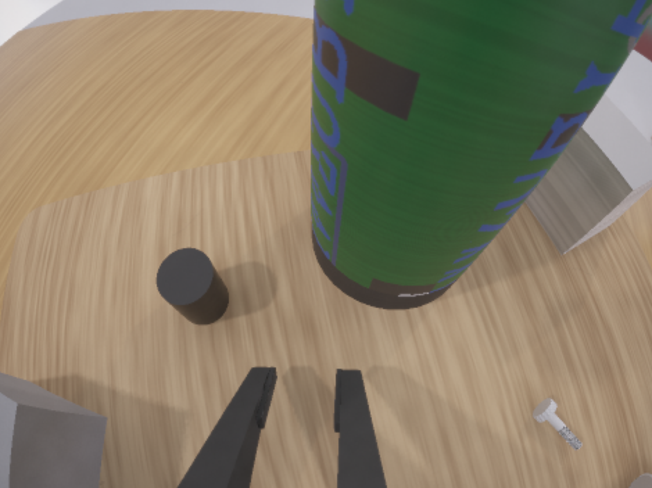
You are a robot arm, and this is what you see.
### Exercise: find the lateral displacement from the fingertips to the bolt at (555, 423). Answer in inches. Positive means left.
-3.5

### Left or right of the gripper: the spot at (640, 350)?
right

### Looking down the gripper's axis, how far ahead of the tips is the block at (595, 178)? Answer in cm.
3.6

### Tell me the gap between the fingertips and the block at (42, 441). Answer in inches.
3.4

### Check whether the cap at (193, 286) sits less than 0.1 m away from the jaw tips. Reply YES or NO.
YES.

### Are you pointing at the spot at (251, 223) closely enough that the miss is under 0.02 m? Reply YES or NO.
NO.

